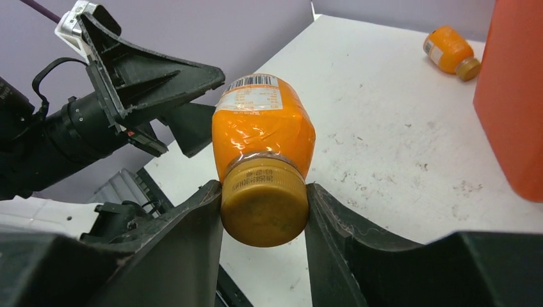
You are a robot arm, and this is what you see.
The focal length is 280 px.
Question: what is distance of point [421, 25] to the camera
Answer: 68 cm.

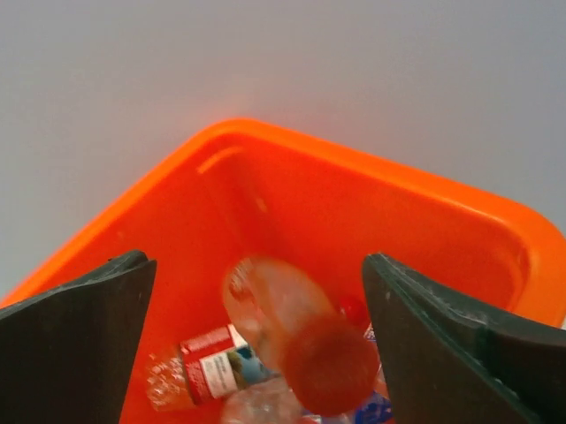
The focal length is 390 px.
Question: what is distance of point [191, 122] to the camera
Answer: 36 cm.

